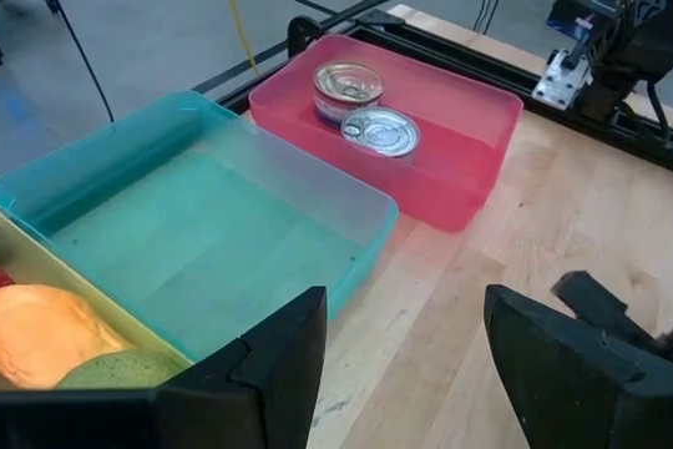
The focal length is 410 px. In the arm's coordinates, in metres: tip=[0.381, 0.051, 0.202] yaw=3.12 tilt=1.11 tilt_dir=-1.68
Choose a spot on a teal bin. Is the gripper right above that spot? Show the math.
Teal bin: at (206, 222)
Spot straight below the gripper: below the image
Error right in the image ≈ -0.129 m
Error up in the image ≈ 0.196 m
Image right, in the arm's axes = (cos(yaw), sin(yaw)) = (cos(3.12), sin(3.12)) = (-1.000, 0.022)
Image up, in the arm's axes = (-sin(yaw), cos(yaw)) = (-0.022, -1.000)
Move = error right * image right + error up * image up = -0.129 * (-1.000, 0.022) + 0.196 * (-0.022, -1.000) = (0.125, -0.199) m
Goal = tip + move = (0.381, 0.051) + (0.125, -0.199) = (0.506, -0.148) m
Length of the move = sqrt(0.125^2 + (-0.199)^2) = 0.235 m
Lined up (within 0.02 m)? 0.235 >= 0.02, so no
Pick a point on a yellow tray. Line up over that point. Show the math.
Yellow tray: at (29, 262)
Spot straight below the gripper: below the image
Error right in the image ≈ -0.219 m
Error up in the image ≈ 0.108 m
Image right, in the arm's axes = (cos(yaw), sin(yaw)) = (cos(3.12), sin(3.12)) = (-1.000, 0.022)
Image up, in the arm's axes = (-sin(yaw), cos(yaw)) = (-0.022, -1.000)
Move = error right * image right + error up * image up = -0.219 * (-1.000, 0.022) + 0.108 * (-0.022, -1.000) = (0.217, -0.113) m
Goal = tip + move = (0.381, 0.051) + (0.217, -0.113) = (0.598, -0.062) m
Length of the move = sqrt(0.217^2 + (-0.113)^2) = 0.245 m
Lined up to begin with (within 0.02 m)? 0.245 >= 0.02, so no
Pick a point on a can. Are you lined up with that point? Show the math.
Can: at (349, 86)
Spot straight below the gripper: below the image
Error right in the image ≈ -0.010 m
Error up in the image ≈ 0.380 m
Image right, in the arm's axes = (cos(yaw), sin(yaw)) = (cos(3.12), sin(3.12)) = (-1.000, 0.022)
Image up, in the arm's axes = (-sin(yaw), cos(yaw)) = (-0.022, -1.000)
Move = error right * image right + error up * image up = -0.010 * (-1.000, 0.022) + 0.380 * (-0.022, -1.000) = (0.002, -0.380) m
Goal = tip + move = (0.381, 0.051) + (0.002, -0.380) = (0.383, -0.329) m
Length of the move = sqrt(0.002^2 + (-0.380)^2) = 0.380 m
Lined up (within 0.02 m)? 0.380 >= 0.02, so no
